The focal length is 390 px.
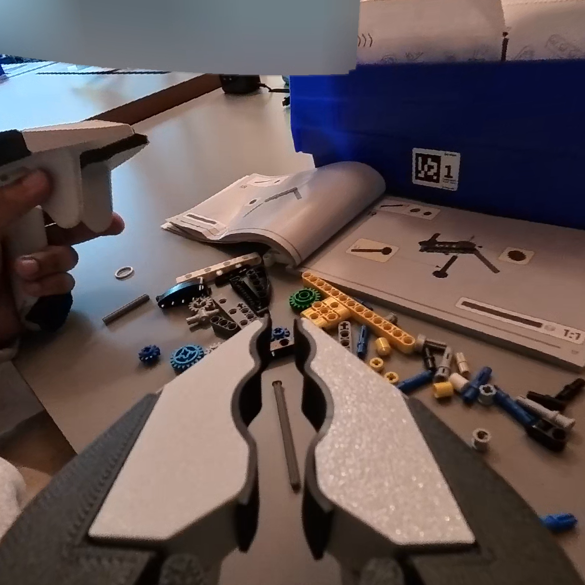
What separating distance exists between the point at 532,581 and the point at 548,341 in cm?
18.8

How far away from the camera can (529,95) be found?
26.5cm

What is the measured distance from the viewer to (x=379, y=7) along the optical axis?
299 mm

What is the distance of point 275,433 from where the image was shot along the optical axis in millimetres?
195

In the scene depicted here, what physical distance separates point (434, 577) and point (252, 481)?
33mm

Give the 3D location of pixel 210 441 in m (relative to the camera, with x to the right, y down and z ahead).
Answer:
(-0.017, 0.031, 0.077)

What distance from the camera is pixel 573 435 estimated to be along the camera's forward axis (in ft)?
0.559

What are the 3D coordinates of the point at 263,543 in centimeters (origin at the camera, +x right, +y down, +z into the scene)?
(-1.2, 10.7, 15.2)

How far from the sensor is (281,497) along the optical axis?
0.547ft

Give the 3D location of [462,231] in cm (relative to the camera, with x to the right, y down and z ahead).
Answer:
(12.6, -4.1, 30.8)

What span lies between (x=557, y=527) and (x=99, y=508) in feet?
0.534

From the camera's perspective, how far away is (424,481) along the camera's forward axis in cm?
6.9

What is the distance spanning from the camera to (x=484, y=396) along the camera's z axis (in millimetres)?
186

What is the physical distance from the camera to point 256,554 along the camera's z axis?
14.8 cm

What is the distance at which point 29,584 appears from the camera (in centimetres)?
5.0
